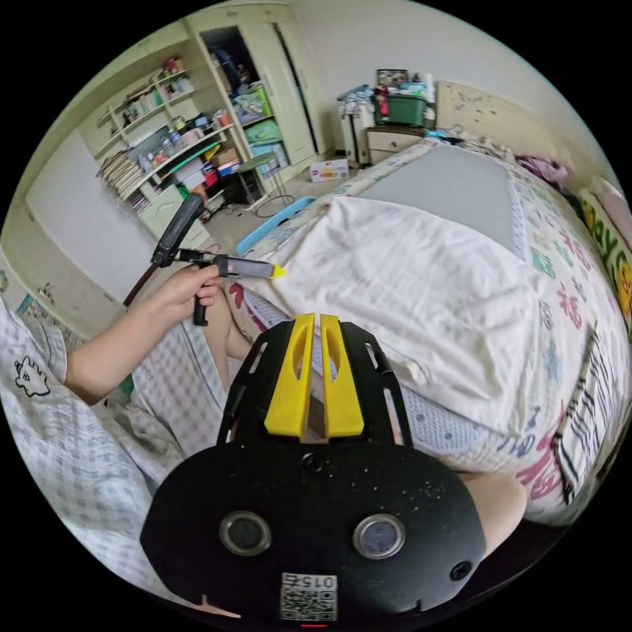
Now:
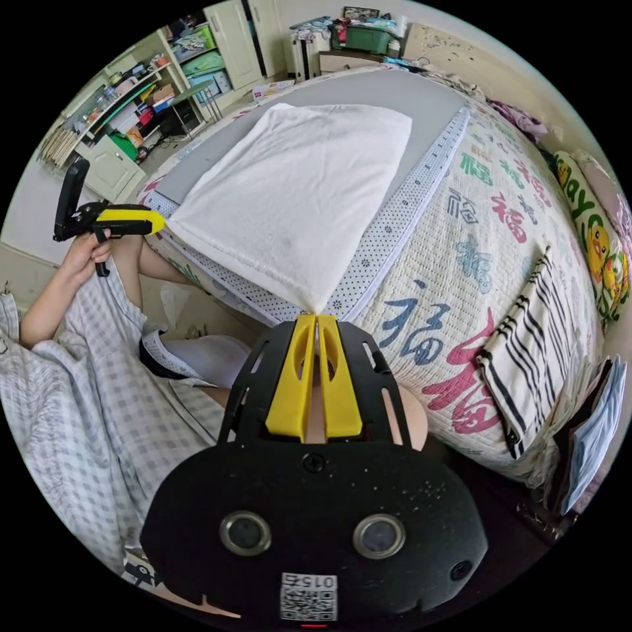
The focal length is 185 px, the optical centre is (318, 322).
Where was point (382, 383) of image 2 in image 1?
on the gripper
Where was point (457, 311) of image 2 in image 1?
[544, 410]
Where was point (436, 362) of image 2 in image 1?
[529, 453]
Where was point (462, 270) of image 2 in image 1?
[547, 374]
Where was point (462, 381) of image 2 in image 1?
[543, 461]
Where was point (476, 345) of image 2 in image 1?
[554, 431]
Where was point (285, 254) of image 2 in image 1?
[448, 386]
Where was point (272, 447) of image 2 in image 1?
on the gripper
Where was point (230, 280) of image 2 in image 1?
hidden
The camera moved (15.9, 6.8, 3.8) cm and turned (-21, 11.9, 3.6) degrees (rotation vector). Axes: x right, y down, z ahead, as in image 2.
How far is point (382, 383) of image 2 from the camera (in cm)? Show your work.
In image 1: it moves with the camera, so can't triangulate
Depth ≈ 7.4 cm
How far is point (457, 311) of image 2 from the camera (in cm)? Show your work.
In image 1: (544, 410)
Lens distortion: too large to triangulate
Depth ≈ 21.2 cm
